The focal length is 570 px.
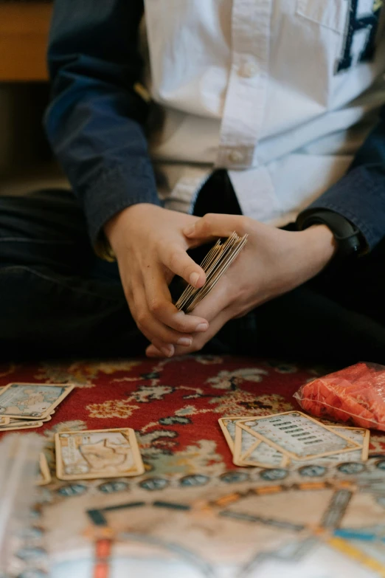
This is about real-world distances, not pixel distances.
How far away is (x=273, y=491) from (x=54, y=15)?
0.93 m

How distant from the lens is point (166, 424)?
653mm

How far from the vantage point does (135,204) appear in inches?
32.5

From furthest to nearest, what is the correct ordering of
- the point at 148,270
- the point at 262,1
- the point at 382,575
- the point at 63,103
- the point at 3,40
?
the point at 3,40, the point at 63,103, the point at 262,1, the point at 148,270, the point at 382,575

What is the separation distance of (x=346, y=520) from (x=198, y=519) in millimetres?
116

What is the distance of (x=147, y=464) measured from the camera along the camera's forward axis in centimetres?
55

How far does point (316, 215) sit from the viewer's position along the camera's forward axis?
817 millimetres

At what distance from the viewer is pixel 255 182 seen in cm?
91

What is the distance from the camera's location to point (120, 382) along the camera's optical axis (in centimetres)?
80

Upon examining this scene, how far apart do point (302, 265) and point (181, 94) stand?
13.7 inches

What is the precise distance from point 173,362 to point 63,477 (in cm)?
37

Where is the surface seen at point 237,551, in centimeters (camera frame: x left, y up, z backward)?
(-3, -19, -41)

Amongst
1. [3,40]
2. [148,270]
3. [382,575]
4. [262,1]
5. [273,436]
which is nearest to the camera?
[382,575]

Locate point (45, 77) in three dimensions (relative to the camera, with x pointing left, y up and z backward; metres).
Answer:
(0.38, 0.55, -1.50)

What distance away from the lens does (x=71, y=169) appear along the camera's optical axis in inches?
37.8

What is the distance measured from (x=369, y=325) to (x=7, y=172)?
1871 mm

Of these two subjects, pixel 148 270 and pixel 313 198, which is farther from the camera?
pixel 313 198

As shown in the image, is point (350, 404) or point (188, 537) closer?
point (188, 537)

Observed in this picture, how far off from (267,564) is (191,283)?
1.00ft

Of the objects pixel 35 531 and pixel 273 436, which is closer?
pixel 35 531

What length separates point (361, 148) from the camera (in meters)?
0.92

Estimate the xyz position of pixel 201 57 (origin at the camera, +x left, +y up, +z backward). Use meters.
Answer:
(-0.01, 0.36, -0.90)

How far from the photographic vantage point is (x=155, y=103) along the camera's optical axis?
1039 millimetres
